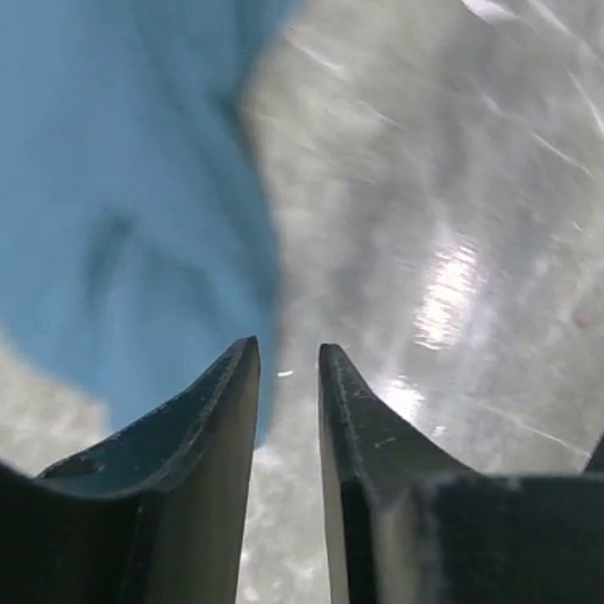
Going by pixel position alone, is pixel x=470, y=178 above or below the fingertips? above
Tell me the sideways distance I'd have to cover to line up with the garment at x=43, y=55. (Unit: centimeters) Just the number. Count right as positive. -9.5
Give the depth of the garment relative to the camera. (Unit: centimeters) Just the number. 22.9
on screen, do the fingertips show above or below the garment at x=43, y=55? below
